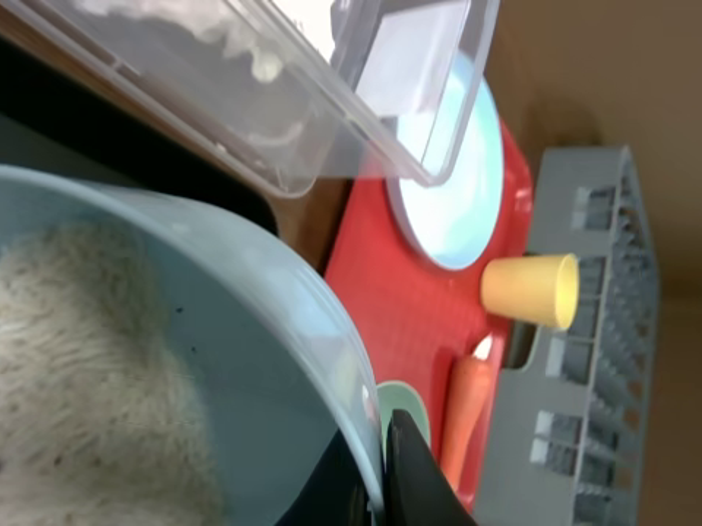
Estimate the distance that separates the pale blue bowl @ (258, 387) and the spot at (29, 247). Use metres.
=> 0.061 m
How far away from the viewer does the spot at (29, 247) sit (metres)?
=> 0.112 m
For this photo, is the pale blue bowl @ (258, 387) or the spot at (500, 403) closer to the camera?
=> The pale blue bowl @ (258, 387)
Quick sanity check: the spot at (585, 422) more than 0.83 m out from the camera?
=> No
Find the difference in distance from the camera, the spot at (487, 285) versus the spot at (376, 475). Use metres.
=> 0.411 m
